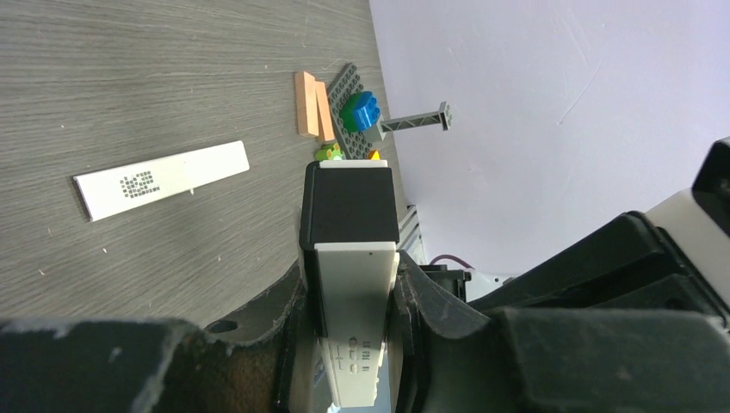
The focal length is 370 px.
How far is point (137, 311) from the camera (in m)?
0.250
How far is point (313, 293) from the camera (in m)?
0.097
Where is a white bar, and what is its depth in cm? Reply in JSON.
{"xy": [120, 188], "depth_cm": 24.2}
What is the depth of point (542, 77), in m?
0.660
